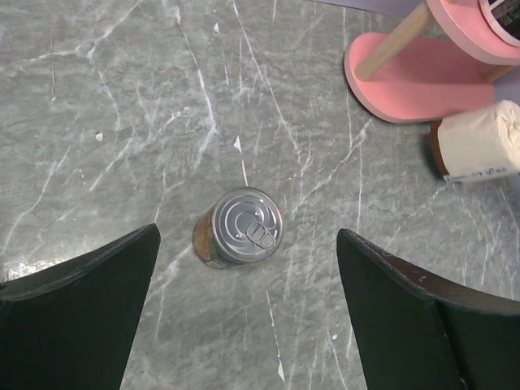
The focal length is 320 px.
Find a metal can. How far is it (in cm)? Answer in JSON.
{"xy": [239, 231], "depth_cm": 30.4}
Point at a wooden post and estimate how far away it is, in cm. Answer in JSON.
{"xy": [421, 18], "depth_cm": 41.7}
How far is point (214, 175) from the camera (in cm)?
42.5
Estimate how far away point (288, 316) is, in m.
0.411
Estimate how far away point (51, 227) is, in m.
0.339
